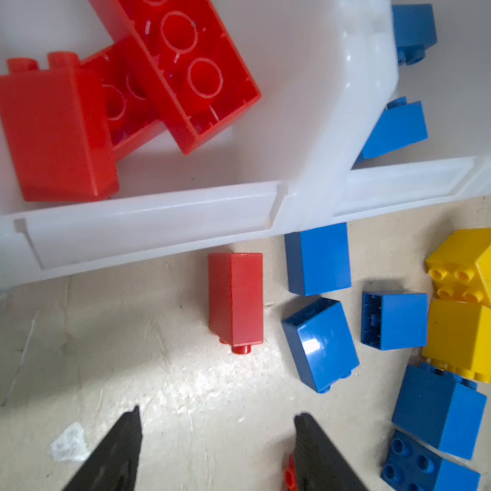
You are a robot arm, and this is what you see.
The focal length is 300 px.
If a pointer moved straight across the picture from left to right, would it pass the blue brick at pixel (315, 327) before the red oblong plastic brick at pixel (50, 101)? Answer: no
If you average the pixel positions of the red lego at pixel (172, 40) and the blue brick at pixel (315, 327), is the result to the left or right of the blue brick at pixel (315, 327)? Answer: left
From the camera's view, to catch the red oblong plastic brick at pixel (50, 101) before it topples sideways into the red lego at pixel (172, 40), put the support on its left or right side? Answer: right
Suppose the red oblong plastic brick at pixel (50, 101) and the blue brick at pixel (315, 327) traded spots. Would the red oblong plastic brick at pixel (50, 101) then be farther from the camera than the blue brick at pixel (315, 327)? Answer: yes
If the image is revealed gradually from the bottom up, which of the red oblong plastic brick at pixel (50, 101) or the blue brick at pixel (315, 327) appears last? Answer: the red oblong plastic brick
